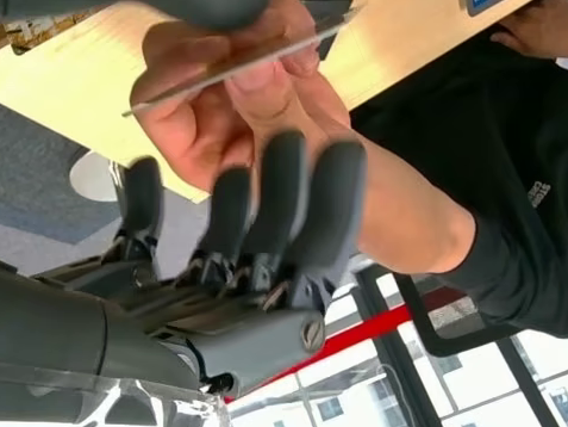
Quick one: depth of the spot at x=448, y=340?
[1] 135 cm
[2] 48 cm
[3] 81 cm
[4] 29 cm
3
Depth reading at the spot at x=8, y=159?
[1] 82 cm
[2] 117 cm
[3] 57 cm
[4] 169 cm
2
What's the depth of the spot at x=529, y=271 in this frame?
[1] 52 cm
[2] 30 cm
1
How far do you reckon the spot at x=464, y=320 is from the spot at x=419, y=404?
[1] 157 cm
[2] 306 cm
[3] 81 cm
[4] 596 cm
1
